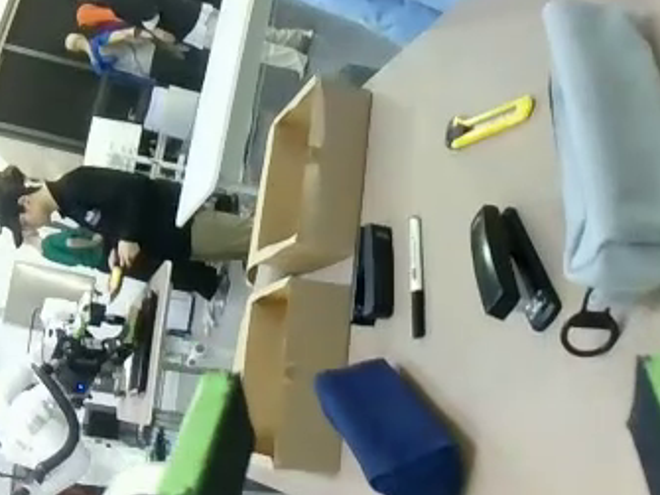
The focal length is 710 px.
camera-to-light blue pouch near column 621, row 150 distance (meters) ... 0.40
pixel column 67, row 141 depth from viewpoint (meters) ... 5.87
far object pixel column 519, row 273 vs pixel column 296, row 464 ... pixel column 296, row 464
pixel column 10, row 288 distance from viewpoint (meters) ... 5.44
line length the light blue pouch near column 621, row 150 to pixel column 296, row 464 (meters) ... 0.58
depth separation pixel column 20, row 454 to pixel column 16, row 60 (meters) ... 4.38
